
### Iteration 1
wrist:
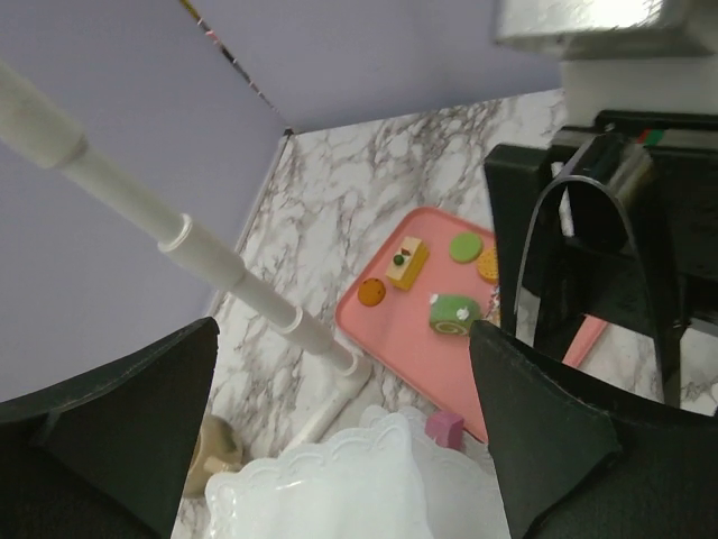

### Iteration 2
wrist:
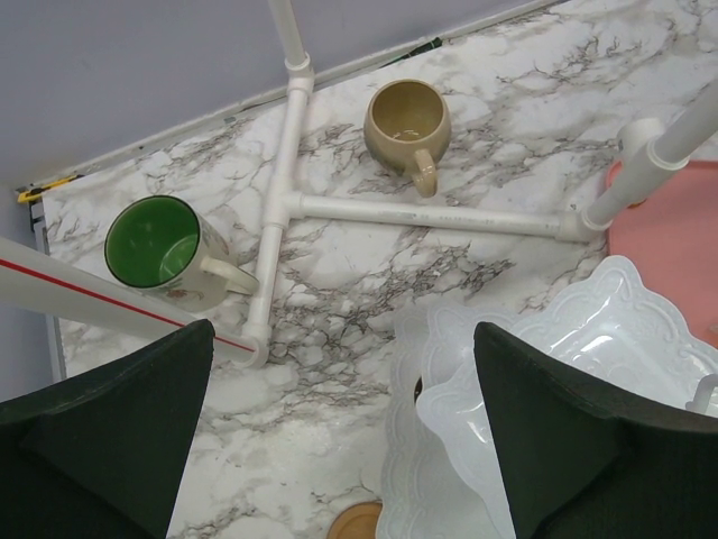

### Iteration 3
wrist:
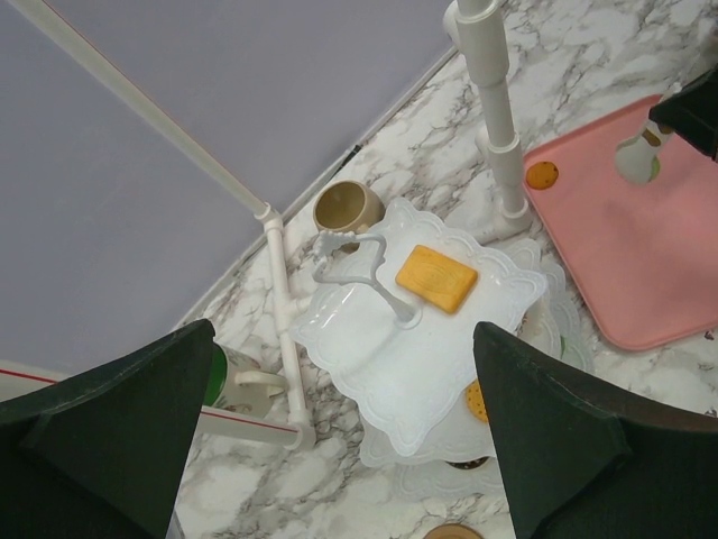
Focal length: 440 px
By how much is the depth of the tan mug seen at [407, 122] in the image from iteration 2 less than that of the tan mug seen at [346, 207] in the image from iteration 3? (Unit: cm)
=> 13.8
